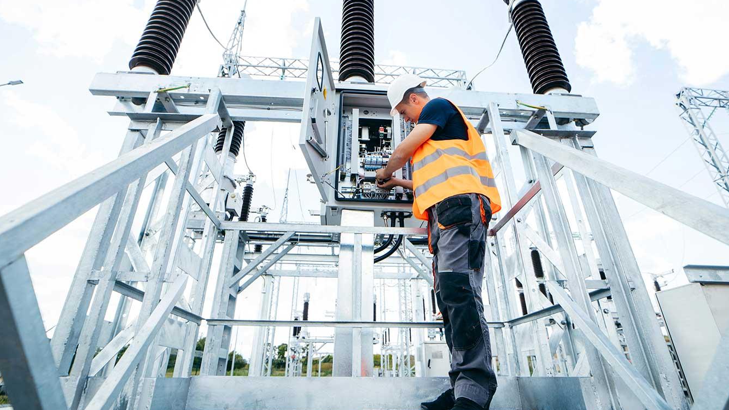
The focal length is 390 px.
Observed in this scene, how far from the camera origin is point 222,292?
3.96 metres

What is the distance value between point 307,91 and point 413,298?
11.1m

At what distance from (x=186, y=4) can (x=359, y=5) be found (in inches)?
87.0

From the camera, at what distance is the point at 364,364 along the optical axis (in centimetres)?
373

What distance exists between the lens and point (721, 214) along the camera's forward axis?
907 millimetres

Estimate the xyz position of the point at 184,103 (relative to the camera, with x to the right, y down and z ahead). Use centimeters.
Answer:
(-163, -92, 348)

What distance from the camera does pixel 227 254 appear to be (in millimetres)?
4062

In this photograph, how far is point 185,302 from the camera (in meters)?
3.56

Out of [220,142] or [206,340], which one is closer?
[206,340]

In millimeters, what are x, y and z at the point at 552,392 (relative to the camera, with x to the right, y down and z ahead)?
(1056, 1049, 2178)

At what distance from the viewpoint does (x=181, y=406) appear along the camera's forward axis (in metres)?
2.35

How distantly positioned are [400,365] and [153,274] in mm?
12220

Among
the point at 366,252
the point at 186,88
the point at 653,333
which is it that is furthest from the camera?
the point at 366,252

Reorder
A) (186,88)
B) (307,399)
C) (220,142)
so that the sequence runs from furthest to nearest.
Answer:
(220,142)
(186,88)
(307,399)

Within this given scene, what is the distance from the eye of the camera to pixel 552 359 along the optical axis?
282 centimetres

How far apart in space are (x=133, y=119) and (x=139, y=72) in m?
1.05

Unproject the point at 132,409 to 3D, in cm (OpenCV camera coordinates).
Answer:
(-96, 84, 162)

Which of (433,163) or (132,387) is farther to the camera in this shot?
(433,163)

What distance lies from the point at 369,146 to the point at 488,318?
3.89 metres

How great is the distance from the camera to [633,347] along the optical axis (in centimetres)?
202

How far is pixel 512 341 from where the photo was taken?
9.69 feet

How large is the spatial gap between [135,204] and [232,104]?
154 centimetres

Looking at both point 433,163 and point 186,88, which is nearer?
point 433,163
